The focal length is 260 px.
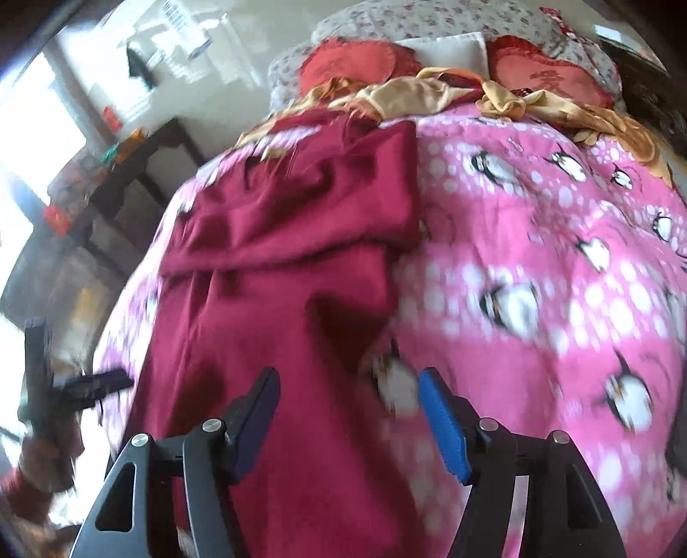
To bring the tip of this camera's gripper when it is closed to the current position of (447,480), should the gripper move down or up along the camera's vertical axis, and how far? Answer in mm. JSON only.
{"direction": "down", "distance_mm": 75}

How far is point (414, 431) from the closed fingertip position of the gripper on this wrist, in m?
0.07

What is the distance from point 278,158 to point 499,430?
1.296ft

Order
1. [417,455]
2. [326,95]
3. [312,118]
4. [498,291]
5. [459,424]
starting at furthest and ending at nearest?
[326,95]
[312,118]
[498,291]
[417,455]
[459,424]

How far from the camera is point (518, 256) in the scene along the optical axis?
0.585ft

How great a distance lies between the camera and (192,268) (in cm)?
30.8

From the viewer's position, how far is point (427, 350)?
18.1 cm

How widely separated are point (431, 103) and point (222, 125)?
1.54 m

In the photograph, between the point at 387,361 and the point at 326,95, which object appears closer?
the point at 387,361

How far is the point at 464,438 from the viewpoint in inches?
2.62

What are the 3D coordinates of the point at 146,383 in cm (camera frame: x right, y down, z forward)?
(-24.6, 9.7, 25.0)

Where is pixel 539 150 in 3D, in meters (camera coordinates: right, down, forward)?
(0.222, -0.177, 0.203)

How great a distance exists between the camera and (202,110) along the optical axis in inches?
45.05

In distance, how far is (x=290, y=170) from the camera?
0.32 meters

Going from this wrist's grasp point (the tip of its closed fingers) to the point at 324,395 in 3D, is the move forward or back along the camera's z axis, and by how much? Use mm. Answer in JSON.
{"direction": "forward", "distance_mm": 43}

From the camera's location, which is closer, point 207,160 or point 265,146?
point 265,146

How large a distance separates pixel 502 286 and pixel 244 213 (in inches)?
11.62

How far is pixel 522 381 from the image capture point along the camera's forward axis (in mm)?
146

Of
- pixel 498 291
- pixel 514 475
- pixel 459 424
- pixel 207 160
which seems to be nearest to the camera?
pixel 514 475

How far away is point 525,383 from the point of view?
14.4cm

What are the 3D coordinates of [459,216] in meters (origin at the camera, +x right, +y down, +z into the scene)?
(0.103, -0.080, 0.213)

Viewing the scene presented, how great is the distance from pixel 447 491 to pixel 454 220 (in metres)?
0.21

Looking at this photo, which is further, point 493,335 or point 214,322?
point 214,322

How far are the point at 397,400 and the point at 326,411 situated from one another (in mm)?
49

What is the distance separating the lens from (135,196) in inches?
65.14

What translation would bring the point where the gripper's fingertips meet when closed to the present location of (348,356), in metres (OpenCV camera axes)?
(0.002, 0.003, 0.070)

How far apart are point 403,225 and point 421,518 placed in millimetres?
213
